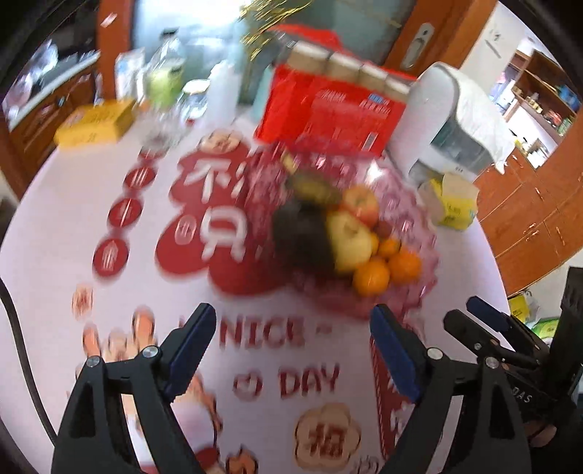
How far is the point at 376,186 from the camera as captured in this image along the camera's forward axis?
33.8cm

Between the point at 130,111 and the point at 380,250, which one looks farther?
the point at 130,111

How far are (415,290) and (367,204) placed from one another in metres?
0.126

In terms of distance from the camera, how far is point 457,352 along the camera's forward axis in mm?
270

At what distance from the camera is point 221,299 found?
0.750 ft

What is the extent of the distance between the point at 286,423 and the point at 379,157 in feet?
1.745

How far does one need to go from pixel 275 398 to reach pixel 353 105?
17.26 inches

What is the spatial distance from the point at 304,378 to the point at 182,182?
0.987 feet

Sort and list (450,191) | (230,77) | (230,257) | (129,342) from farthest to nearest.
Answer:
(450,191) → (230,77) → (230,257) → (129,342)

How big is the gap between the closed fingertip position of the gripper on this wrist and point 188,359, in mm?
68

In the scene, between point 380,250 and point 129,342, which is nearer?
point 129,342

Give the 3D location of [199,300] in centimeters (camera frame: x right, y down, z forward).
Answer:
(-9.6, 5.7, 22.1)

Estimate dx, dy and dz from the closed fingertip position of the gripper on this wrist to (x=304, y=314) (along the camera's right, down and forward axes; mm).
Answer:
(17, 41, 115)

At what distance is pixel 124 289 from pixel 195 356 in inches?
7.23

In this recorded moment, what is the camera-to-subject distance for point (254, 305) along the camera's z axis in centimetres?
23.6

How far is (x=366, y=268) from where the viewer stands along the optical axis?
0.225 m

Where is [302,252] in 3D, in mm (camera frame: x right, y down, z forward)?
(12, 5, 206)

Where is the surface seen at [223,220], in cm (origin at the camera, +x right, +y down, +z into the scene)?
(-8.5, -3.5, 27.8)

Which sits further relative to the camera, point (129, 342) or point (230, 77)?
point (230, 77)

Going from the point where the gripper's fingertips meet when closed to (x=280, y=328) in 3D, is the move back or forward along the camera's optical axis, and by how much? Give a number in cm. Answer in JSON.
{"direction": "forward", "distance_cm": 10.0}

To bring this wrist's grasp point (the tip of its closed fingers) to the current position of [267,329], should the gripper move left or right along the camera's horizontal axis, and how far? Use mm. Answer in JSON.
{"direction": "left", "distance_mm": 23}

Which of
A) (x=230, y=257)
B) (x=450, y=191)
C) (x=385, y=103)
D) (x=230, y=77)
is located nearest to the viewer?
(x=230, y=257)

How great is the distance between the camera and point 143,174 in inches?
10.94

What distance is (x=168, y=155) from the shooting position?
30.8 cm

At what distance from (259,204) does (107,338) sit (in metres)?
0.230

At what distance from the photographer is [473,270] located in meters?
0.385

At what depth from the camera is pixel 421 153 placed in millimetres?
376
